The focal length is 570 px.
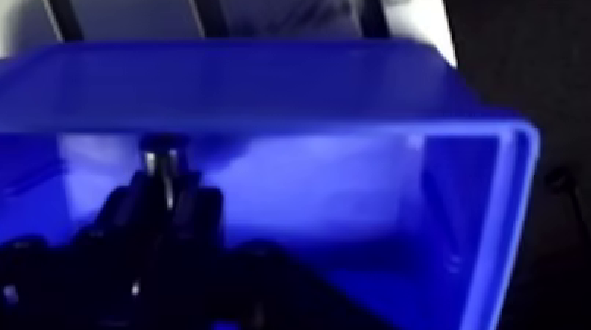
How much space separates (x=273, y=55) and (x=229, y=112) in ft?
0.158

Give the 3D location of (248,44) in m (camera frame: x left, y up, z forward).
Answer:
(0.014, 0.037, 0.169)

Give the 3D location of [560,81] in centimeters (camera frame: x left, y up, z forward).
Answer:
(-58.5, 17.7, 112.8)

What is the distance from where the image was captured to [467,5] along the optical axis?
3.448 feet

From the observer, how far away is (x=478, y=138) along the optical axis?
0.443 ft

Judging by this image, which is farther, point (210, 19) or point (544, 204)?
point (544, 204)

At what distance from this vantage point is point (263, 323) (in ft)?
0.397

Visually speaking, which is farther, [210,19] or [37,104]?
[210,19]

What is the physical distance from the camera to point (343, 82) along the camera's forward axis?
0.444 ft

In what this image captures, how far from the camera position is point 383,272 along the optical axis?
0.218 m

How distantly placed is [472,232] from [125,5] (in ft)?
0.427

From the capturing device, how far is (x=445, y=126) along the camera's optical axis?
0.115 m

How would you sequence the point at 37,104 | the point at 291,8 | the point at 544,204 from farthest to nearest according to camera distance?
the point at 544,204 > the point at 291,8 > the point at 37,104

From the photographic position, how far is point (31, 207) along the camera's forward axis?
0.632ft

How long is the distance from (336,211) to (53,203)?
108mm

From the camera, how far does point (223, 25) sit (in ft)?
0.605

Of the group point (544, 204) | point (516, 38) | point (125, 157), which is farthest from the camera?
point (544, 204)

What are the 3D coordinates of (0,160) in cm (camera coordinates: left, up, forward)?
(10.1, 0.1, 17.5)

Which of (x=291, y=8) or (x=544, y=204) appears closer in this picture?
(x=291, y=8)

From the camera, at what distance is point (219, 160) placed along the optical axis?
201 mm

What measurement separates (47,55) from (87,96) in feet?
0.174

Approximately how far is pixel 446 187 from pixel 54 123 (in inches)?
4.40

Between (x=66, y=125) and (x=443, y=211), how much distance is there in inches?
4.40
